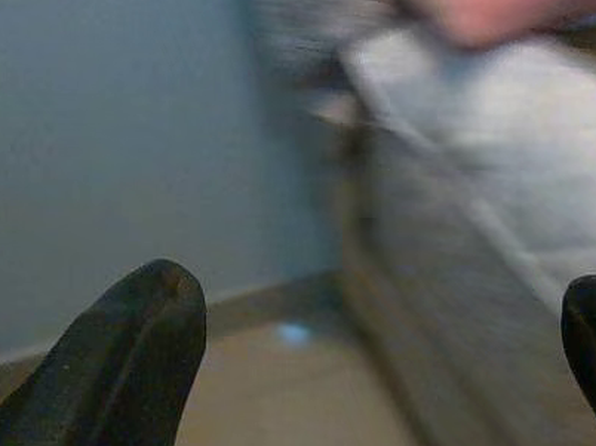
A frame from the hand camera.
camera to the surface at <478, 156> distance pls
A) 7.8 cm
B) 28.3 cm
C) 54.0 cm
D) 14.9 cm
C
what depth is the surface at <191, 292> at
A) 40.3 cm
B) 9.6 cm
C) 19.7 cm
B
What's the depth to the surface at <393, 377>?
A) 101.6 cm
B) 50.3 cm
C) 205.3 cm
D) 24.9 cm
A
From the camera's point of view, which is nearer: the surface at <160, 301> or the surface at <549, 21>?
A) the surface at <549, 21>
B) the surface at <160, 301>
B
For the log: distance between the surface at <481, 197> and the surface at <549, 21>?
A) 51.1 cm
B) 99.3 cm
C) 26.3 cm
C
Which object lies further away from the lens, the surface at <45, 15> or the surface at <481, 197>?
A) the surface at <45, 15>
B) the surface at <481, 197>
A
